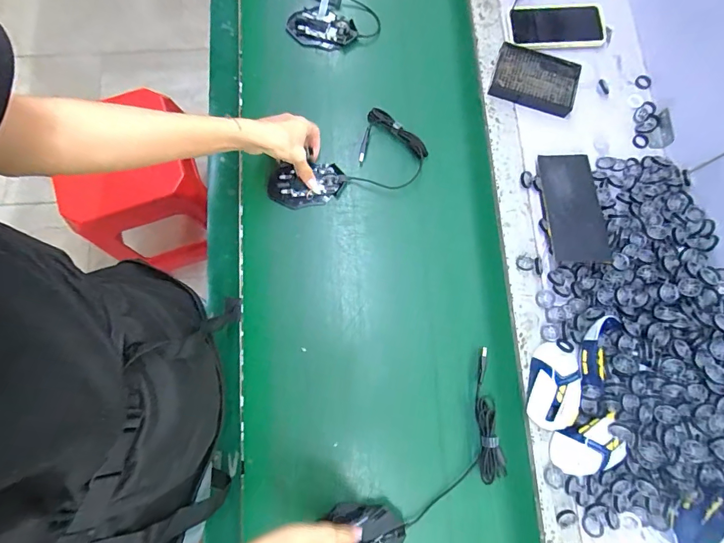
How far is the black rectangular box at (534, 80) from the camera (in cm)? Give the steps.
Opposite edges: (495, 68), (576, 92)
Actual size ≈ 14.2 cm
Size in the image = sqrt((576 - 495)^2 + (92 - 68)^2) = 84 px
Focal length ≈ 390 px
Depth = focal length * actual size / size in the image = 390 * 14.2 / 84 = 65.9 cm
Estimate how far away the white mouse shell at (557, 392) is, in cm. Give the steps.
Opposite edges: (554, 341), (554, 431)
Actual size ≈ 12.7 cm
Size in the image = 431 - 341 = 90 px
Depth = focal length * actual size / size in the image = 390 * 12.7 / 90 = 55.0 cm
